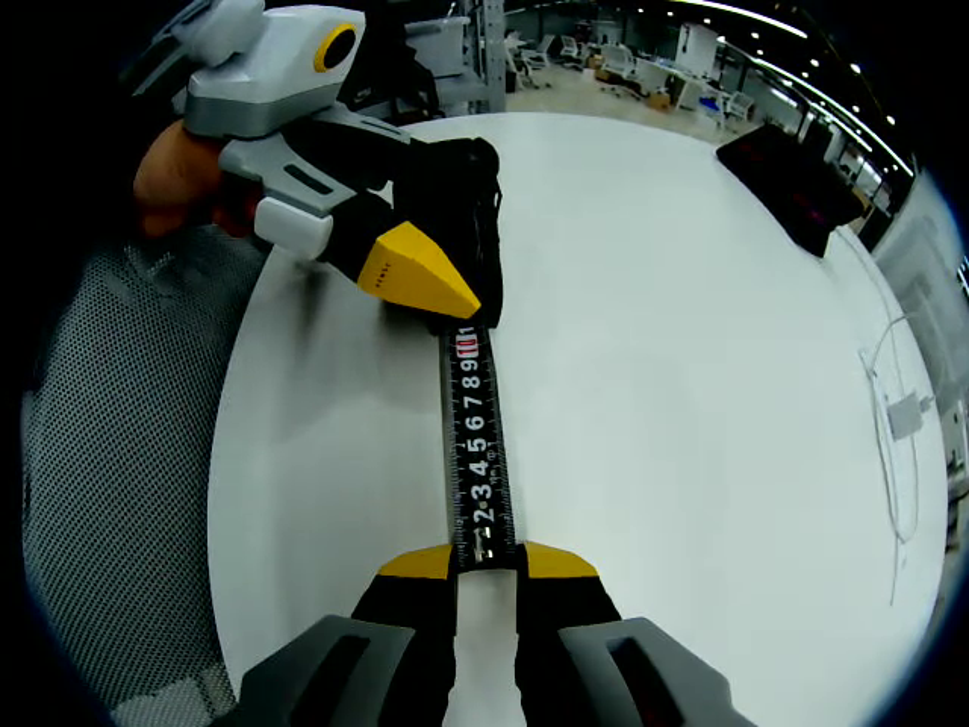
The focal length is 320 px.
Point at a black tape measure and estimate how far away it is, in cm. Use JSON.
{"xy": [482, 523], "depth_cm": 10.8}
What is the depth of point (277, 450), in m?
0.15
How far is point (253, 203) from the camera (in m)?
0.09
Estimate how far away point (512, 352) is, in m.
0.16
